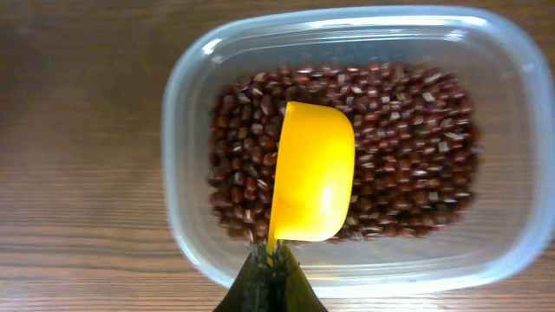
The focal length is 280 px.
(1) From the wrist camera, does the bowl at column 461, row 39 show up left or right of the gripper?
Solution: Right.
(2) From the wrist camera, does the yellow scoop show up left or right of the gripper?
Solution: Right.
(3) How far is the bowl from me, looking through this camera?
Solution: ~5.0 inches.
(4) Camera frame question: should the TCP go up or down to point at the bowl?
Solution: Up.
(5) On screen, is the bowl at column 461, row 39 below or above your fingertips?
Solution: Above.
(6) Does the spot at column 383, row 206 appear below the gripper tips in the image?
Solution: No.
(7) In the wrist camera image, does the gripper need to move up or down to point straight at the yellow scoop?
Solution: Up.
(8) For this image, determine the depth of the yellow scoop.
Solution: ~4.1 inches.
